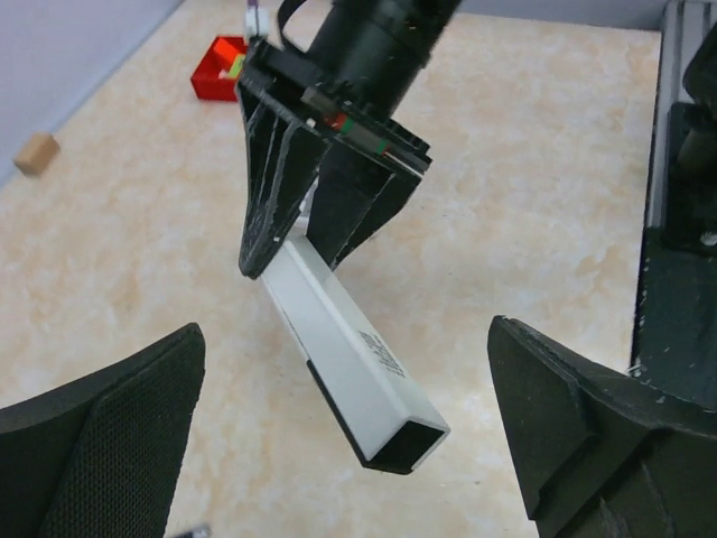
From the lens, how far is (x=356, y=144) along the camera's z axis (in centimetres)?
23.0

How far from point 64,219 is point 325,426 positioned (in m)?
0.389

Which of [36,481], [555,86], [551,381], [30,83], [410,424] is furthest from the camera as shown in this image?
[30,83]

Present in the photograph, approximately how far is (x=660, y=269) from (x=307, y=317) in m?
0.362

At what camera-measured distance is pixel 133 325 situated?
1.483 feet

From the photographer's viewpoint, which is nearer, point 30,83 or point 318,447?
point 318,447

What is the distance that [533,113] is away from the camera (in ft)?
1.809

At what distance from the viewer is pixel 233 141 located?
58.0 centimetres

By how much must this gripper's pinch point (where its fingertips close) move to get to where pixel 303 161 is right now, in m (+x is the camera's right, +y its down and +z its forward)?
(-0.023, -0.068, 0.070)

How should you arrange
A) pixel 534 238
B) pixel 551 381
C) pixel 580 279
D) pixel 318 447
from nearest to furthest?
pixel 551 381 < pixel 318 447 < pixel 580 279 < pixel 534 238

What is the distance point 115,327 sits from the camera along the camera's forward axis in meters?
0.453

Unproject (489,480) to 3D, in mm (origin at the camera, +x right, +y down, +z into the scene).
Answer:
(94, 153, 349)

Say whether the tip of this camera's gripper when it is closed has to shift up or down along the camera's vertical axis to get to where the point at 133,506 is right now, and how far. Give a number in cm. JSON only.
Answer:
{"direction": "down", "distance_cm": 2.8}

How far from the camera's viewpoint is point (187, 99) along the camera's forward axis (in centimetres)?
63.6

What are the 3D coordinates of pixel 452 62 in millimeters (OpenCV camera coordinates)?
(120, -265, 620)

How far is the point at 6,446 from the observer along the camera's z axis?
0.191ft

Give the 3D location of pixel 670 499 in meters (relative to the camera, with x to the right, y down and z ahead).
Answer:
(0.046, 0.034, 0.071)

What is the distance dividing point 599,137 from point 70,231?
0.588 metres

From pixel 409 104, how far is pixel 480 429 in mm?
386

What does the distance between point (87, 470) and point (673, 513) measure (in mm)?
90

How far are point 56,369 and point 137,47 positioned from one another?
0.526 metres

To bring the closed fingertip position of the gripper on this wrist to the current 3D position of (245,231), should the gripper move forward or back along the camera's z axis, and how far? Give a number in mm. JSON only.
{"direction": "forward", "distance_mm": 101}

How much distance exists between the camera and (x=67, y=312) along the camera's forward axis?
46.9 centimetres

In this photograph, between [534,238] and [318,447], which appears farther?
[534,238]

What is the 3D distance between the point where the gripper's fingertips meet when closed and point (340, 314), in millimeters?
44

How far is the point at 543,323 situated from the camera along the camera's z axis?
411mm

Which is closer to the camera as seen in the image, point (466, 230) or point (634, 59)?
point (466, 230)
